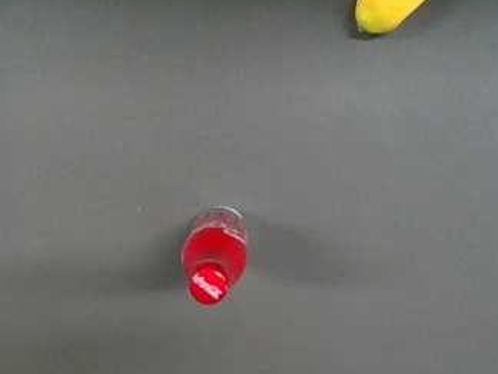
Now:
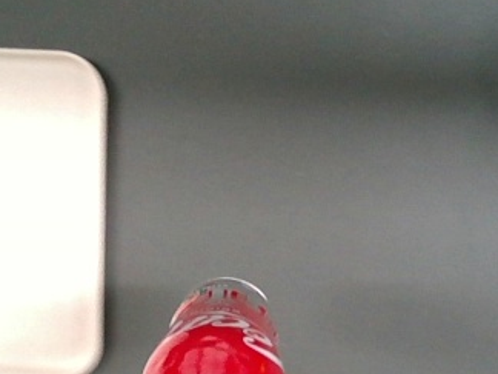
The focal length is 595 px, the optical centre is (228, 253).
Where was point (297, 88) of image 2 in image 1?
out of view
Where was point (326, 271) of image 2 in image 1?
[171, 144]
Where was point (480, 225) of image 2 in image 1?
[305, 98]
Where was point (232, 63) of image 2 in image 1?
out of view
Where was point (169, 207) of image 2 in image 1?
[31, 90]
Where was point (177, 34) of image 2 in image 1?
out of view
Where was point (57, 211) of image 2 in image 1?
out of view
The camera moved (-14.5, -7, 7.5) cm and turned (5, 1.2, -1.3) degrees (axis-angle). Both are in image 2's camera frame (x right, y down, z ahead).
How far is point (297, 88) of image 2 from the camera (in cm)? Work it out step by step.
Match in image 1: out of view, so can't triangulate
Depth ≈ 47.1 cm
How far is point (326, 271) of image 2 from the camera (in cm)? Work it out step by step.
Match in image 1: (171, 144)
Lens distortion: small
Corrected for the turn = (171, 144) rotated by (-5, -1.2, 1.3) degrees = (161, 195)
Parallax in x = 161 - 326 = -165 px
Pixels from centre = 161 - 228 = -67 px
Depth = (focal length · move right - pixels from centre · move ahead) / parallax = (595 · (-14.5) - (-67) · 7.5) / (-165) = (-8627.5 - (-502.5)) / (-165) = -8125 / (-165) = 49.2 cm
